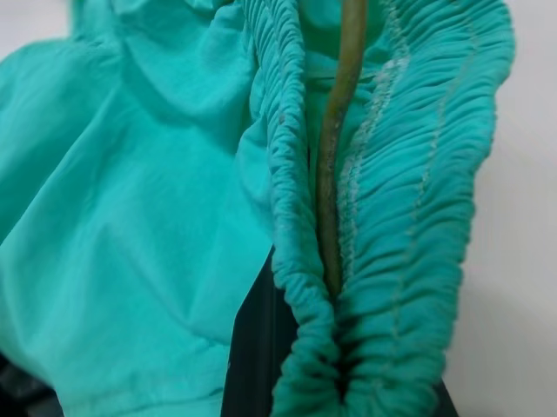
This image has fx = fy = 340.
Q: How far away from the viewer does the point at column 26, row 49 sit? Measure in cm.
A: 18.1
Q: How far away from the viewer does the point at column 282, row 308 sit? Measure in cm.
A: 6.2
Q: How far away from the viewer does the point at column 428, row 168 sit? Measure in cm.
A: 6.7
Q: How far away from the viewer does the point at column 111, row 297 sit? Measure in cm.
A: 11.6
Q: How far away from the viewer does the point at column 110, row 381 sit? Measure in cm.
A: 10.5
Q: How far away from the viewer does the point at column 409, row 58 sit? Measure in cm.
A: 8.2
